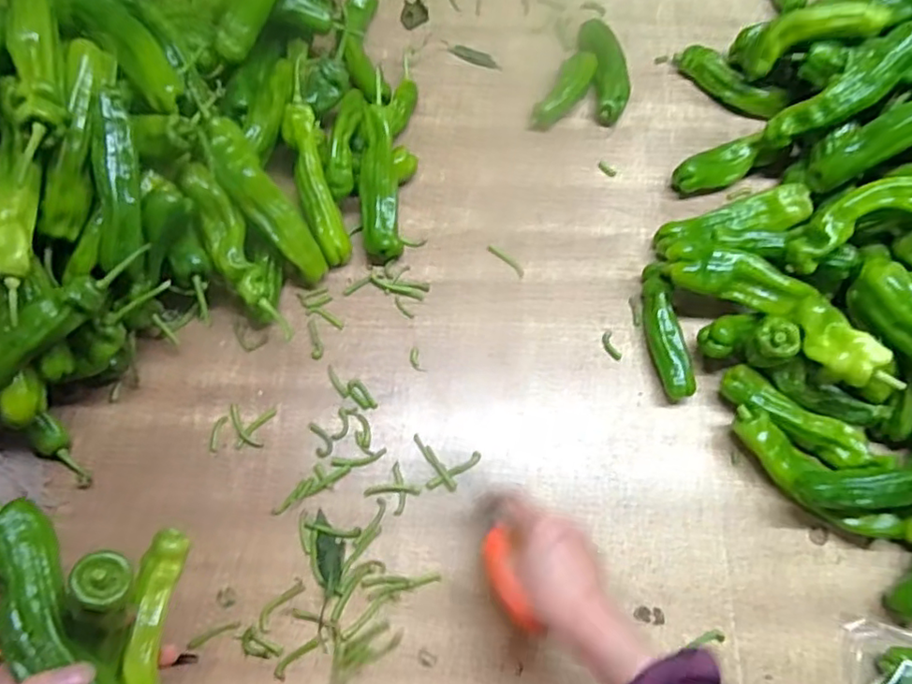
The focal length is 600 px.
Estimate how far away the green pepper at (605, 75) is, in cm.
68.4
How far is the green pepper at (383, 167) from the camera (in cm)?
60.2
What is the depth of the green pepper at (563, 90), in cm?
67.5
